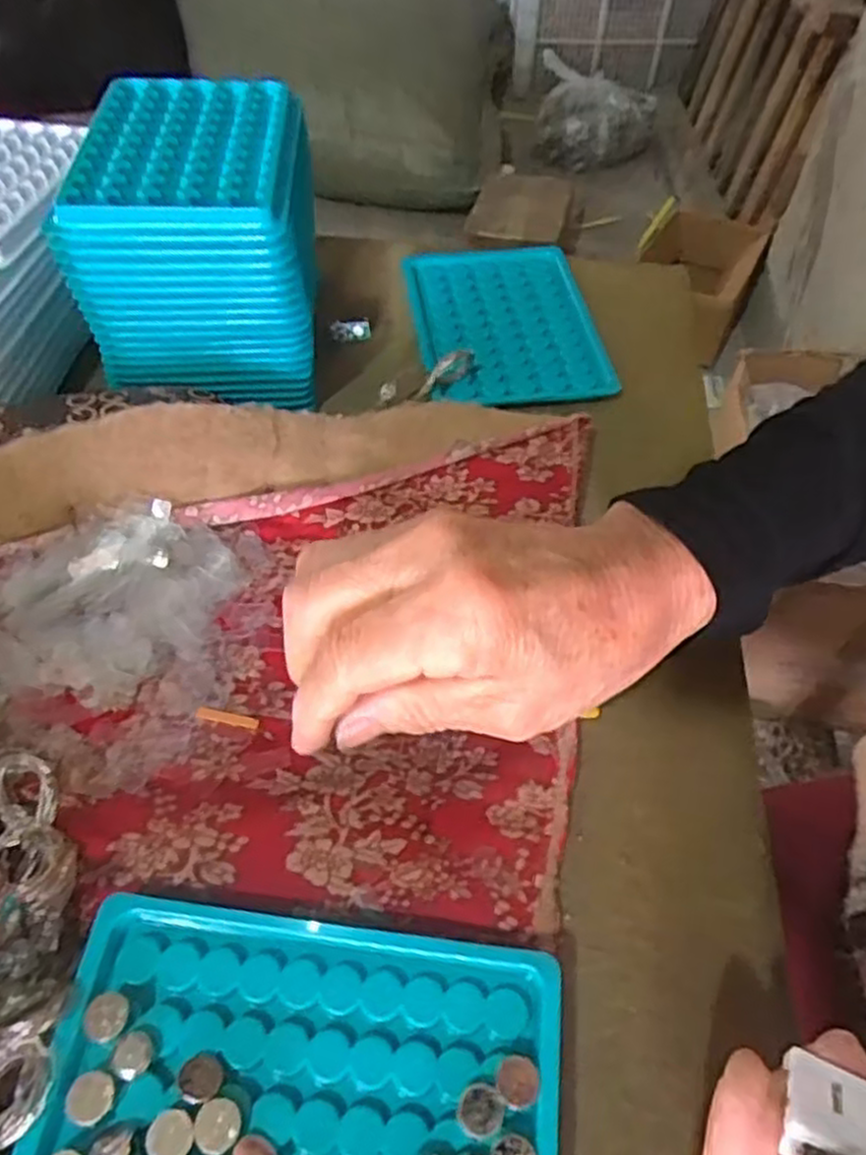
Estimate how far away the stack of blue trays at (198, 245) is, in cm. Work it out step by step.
Edges: (182, 79), (182, 387)
Physical size ≈ 14.6 cm
Apparent size = 387 − 79 = 308 px
Focal length ≈ 770 px
Distance from the camera = focal length × physical size / apparent size = 770 × 14.6 / 308 = 36.5 cm
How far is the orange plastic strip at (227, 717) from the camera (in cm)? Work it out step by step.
Edges: (196, 712), (259, 726)
Physical size ≈ 2.3 cm
Apparent size = √((259 − 196)² + (726 − 712)²) = 65 px
Distance from the camera = focal length × physical size / apparent size = 770 × 2.3 / 65 = 27.2 cm
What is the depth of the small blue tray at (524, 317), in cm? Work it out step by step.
Edges: (403, 262), (620, 391)
Physical size ≈ 13.8 cm
Apparent size = √((620 − 403)² + (391 − 262)²) = 252 px
Distance from the camera = focal length × physical size / apparent size = 770 × 13.8 / 252 = 42.2 cm
